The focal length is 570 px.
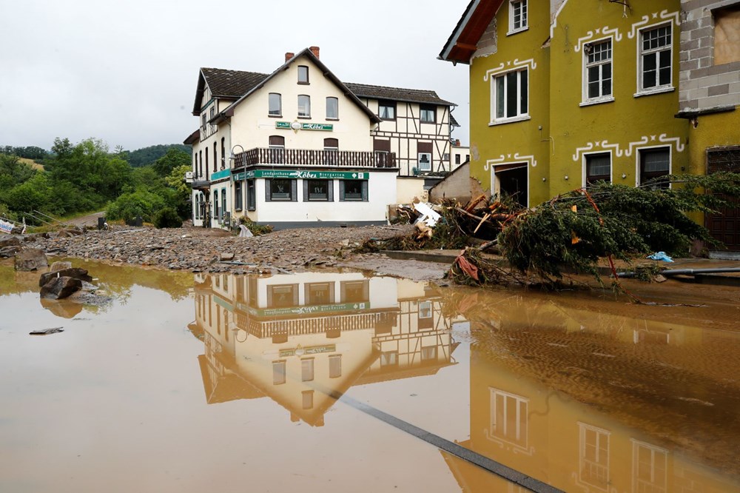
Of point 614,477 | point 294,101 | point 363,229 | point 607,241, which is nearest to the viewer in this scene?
point 614,477

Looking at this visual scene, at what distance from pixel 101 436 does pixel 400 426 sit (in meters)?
2.15

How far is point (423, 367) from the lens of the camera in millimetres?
5883

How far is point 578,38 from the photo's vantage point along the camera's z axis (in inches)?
656

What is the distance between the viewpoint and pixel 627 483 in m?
3.37

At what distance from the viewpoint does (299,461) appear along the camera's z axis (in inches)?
144

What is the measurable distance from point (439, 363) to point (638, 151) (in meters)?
12.0

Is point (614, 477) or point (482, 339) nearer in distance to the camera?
point (614, 477)

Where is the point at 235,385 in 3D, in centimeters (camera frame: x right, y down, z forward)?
(-124, 128, 529)

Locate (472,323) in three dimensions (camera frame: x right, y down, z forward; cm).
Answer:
(145, 108, 812)

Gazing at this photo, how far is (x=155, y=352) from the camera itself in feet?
21.7

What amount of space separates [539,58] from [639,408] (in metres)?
15.8

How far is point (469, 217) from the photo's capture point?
695 inches

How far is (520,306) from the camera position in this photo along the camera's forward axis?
941 centimetres

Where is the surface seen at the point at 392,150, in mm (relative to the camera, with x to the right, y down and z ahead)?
(1803, -7656, 45906)

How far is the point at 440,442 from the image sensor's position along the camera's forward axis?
396 cm

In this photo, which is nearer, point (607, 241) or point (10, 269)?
point (607, 241)

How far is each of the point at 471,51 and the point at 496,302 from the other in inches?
510

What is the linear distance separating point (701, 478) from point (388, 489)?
1.82 meters

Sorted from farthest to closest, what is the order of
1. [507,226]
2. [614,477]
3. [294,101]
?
1. [294,101]
2. [507,226]
3. [614,477]

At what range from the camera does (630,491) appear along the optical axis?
3279 mm

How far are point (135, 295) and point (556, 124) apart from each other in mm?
12748

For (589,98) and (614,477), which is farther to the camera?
(589,98)
